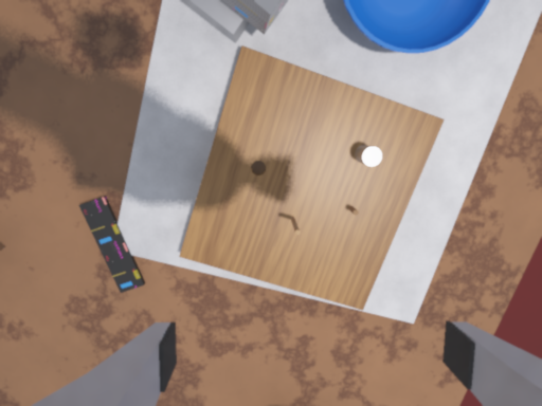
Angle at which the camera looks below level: 77 deg
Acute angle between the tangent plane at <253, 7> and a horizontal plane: 78 deg
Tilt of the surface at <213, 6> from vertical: 90 deg
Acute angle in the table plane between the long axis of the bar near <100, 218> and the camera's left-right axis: 72 deg
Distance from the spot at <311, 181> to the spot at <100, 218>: 20.5 centimetres
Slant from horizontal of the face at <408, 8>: 0 deg
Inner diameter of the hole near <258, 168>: 1.4 centimetres
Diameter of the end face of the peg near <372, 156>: 1.7 centimetres
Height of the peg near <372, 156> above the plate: 2.4 centimetres
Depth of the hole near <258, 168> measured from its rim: 0.9 centimetres
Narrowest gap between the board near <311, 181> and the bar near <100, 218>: 4.8 centimetres
